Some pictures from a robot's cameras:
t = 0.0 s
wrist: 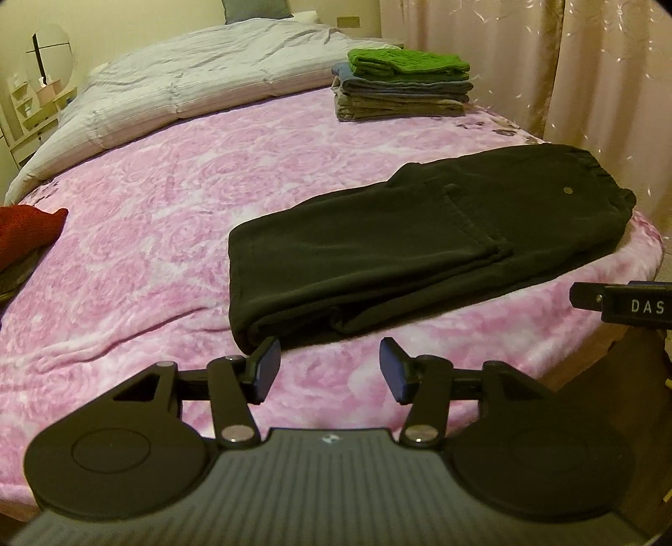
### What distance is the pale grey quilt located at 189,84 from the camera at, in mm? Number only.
769

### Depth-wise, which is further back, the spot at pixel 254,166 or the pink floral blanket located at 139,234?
spot at pixel 254,166

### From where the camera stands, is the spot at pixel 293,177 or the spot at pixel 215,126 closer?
spot at pixel 293,177

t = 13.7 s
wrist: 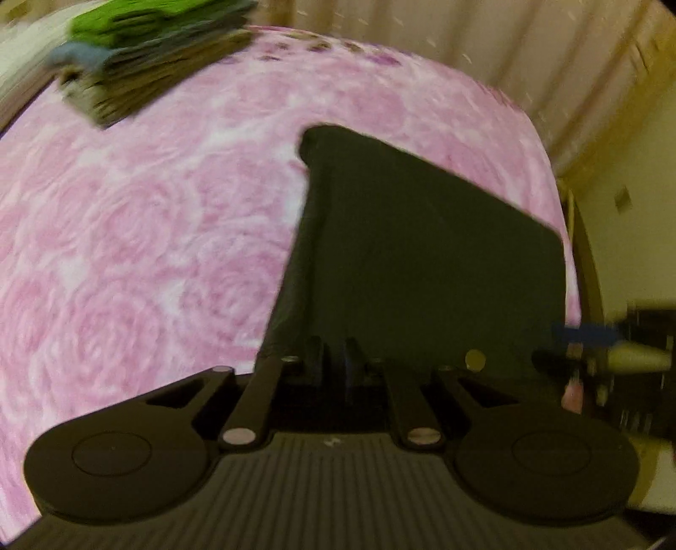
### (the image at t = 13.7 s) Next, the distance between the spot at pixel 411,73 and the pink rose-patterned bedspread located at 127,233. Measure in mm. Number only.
481

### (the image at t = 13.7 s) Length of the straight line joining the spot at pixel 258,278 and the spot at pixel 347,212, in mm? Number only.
93

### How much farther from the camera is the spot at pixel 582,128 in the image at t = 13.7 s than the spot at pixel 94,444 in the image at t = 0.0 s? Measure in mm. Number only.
807

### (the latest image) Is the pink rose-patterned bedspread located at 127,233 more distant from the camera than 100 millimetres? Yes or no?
Yes.

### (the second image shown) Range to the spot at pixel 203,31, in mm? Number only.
344

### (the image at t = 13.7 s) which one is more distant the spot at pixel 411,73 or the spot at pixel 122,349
spot at pixel 411,73

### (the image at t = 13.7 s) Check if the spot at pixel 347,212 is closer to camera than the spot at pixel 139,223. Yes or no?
Yes.

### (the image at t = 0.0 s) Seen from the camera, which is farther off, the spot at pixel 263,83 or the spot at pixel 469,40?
spot at pixel 469,40

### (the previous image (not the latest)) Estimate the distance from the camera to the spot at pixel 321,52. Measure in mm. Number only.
895

